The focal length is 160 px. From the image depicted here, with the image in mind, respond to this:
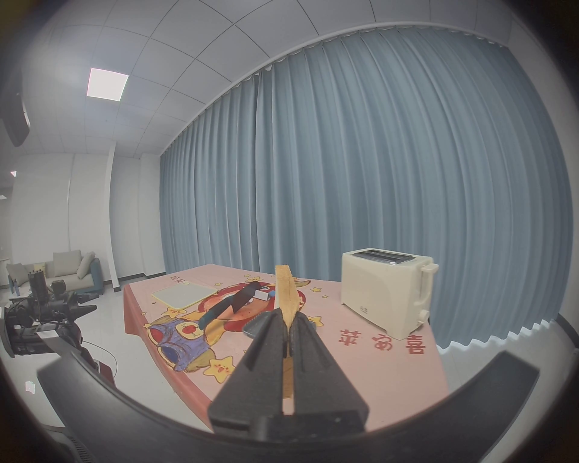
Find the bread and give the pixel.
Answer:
(285, 293)

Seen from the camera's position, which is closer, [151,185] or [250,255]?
[250,255]

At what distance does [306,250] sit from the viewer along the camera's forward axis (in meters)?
1.206

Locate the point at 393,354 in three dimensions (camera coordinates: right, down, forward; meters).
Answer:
(0.195, 0.230, 0.209)

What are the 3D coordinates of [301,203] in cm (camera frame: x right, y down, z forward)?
(9.8, -21.7, 119.0)

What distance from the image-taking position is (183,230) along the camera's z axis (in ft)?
7.461

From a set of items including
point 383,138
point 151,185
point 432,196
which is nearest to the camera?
point 432,196

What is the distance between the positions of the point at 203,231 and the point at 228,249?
1.838 feet

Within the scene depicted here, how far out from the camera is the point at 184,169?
2.164 m

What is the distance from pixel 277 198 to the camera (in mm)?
1289

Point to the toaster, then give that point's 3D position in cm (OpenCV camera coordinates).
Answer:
(386, 289), at (20.3, 12.1, 28.3)

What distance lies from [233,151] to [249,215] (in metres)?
0.761

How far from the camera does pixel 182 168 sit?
2216 millimetres

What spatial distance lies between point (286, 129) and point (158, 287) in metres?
1.465

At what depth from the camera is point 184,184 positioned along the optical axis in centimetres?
216.7

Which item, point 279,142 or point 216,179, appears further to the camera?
point 216,179

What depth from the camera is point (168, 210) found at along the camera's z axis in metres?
2.594

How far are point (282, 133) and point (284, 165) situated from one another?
0.305 metres

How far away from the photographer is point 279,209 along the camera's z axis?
1296 mm
